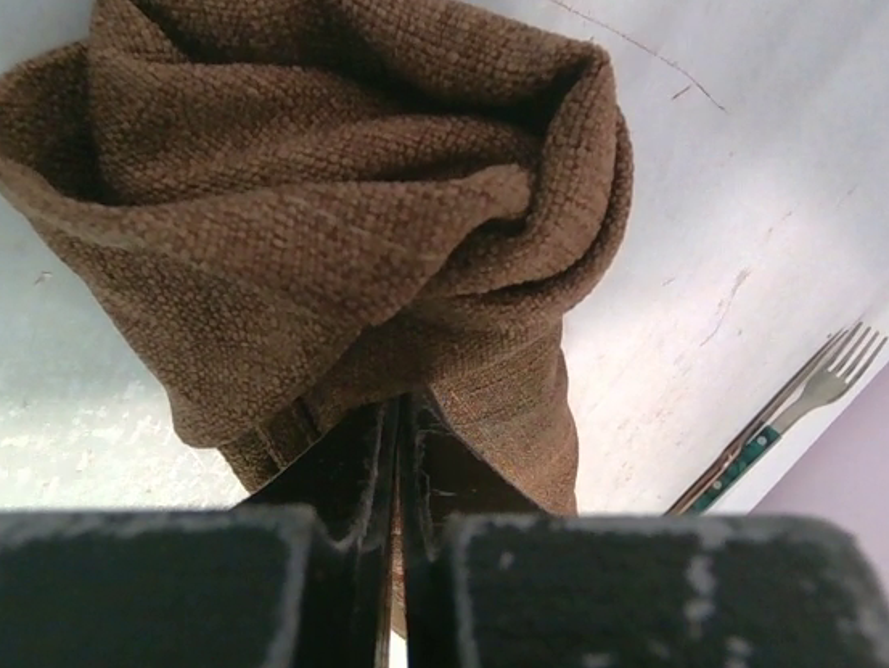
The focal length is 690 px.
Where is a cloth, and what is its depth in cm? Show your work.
Pixel: (311, 158)
Opposite edges: (12, 203), (613, 251)
Size in pixels = √((613 − 12)² + (251 − 203)²) = 603 px
True size ≈ 7.6 cm
Depth = focal length × true size / size in pixels = 690 × 7.6 / 603 = 8.7 cm
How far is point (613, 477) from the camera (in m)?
0.34
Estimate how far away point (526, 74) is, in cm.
8.5
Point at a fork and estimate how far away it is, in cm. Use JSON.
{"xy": [836, 375], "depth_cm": 50.4}
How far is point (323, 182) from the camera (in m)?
0.08
